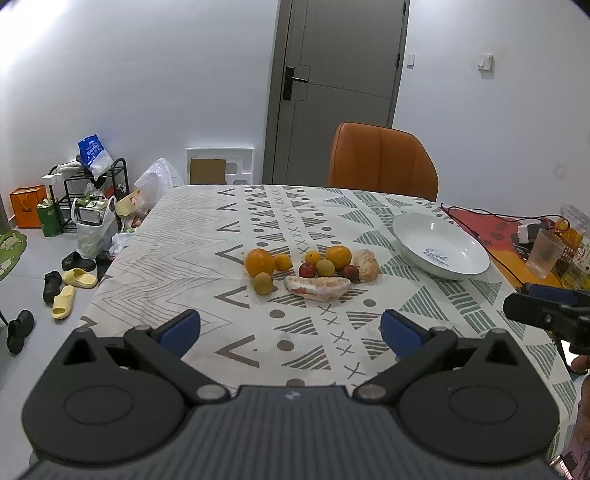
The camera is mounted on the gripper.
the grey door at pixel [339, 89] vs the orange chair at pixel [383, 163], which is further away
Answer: The grey door.
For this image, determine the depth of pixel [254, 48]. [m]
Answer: 1.38 metres.
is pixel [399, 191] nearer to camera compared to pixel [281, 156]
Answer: Yes.
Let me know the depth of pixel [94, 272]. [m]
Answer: 1.36 metres.
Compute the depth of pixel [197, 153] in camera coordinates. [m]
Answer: 1.67 metres.
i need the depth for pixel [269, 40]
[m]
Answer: 1.36 metres.
